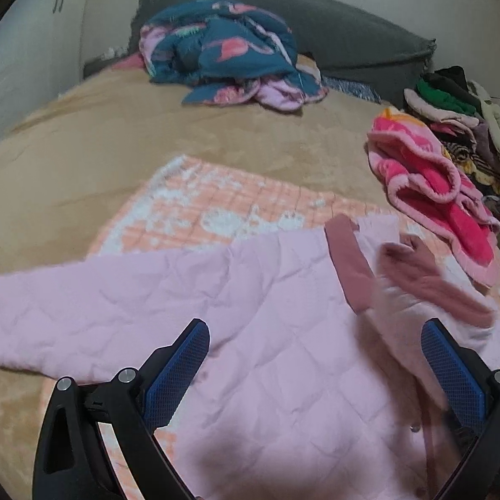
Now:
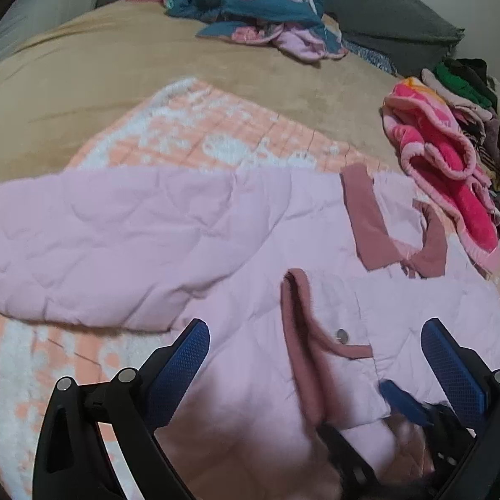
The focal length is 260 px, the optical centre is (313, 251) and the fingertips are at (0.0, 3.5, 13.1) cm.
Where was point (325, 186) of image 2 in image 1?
[310, 244]
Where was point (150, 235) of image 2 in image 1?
[168, 311]
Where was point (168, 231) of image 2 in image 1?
[182, 306]
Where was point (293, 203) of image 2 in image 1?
[283, 265]
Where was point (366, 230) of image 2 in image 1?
[352, 277]
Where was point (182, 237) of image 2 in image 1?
[193, 310]
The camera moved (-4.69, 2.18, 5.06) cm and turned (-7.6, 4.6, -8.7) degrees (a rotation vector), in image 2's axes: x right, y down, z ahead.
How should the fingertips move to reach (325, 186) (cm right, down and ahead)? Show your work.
Match in image 1: (310, 244)
Lens distortion: small
Corrected for the turn = (310, 244) rotated by (7.6, -4.6, 8.7) degrees = (293, 207)
Parallax in x = 293 - 325 = -32 px
Pixels from centre = 293 - 313 = -20 px
Depth = (focal length · move right - pixels from centre · move ahead) / parallax = (260 · (-4.69) - (-20) · 5.06) / (-32) = (-1219.4 - (-101.2)) / (-32) = -1118.2 / (-32) = 34.9 cm
Right of the camera ≈ 1.6 cm
Down from the camera ≈ -8.9 cm
From the fingertips = (right, down, depth) - fingertips = (1.6, -8.9, 34.9) - (0.0, 3.5, 13.1) = (1.6, -12.4, 21.8) cm
Between the fingers? no
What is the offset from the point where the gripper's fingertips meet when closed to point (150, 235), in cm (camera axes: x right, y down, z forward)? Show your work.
Match in image 1: (168, 311)
Lens distortion: too large to triangulate
Depth ≈ 20.2 cm
Right of the camera ≈ -14.8 cm
Down from the camera ≈ -1.5 cm
From the fingertips = (right, down, depth) - fingertips = (-14.8, -1.5, 20.2) - (0.0, 3.5, 13.1) = (-14.8, -5.0, 7.1) cm
Between the fingers? no
